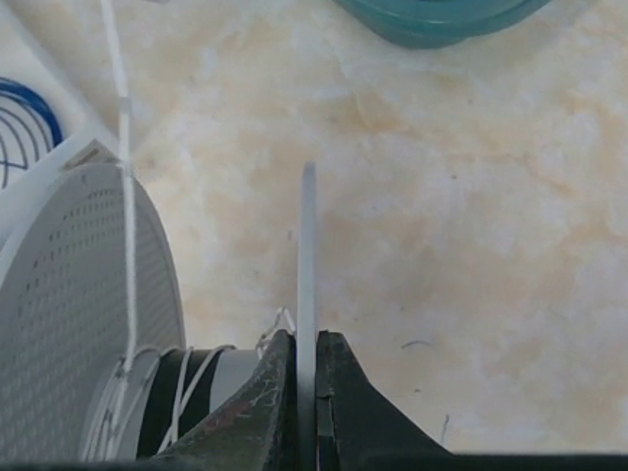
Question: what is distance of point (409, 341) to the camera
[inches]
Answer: 15 inches

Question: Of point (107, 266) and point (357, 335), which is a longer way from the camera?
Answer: point (357, 335)

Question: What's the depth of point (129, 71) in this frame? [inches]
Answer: 17 inches

